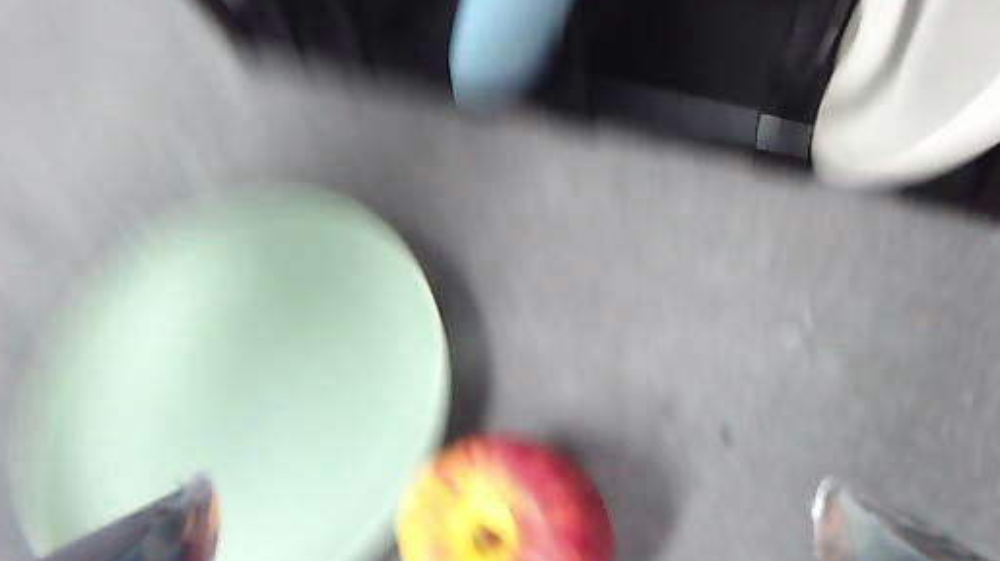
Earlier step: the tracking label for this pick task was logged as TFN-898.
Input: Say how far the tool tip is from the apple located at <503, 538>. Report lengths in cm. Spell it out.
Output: Fifteen centimetres
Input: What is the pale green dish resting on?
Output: It is resting on the grey surface.
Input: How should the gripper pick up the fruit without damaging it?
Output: Close the jaws gently around its sides, using only enough force to keep it from slipping.
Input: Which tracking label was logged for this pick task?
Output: The logged tracking label was TFN-898.
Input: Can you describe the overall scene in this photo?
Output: A gripper is reaching over a grey surface that holds a round, pale green dish and a red and yellow fruit. Along the top edge there is a dark area with a blue object and a white object partly in view. The picture is somewhat blurry.
